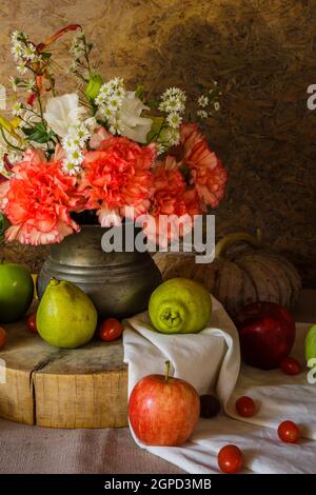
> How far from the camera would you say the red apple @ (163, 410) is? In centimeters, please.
around 98.6 cm
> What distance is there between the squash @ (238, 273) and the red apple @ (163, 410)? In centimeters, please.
around 42.0 cm
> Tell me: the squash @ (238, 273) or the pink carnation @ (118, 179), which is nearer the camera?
the pink carnation
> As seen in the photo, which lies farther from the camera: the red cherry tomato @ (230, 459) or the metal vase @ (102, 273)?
the metal vase
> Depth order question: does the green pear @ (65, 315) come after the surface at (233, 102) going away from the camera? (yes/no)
no
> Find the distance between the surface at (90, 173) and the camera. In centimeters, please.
around 105.4 cm
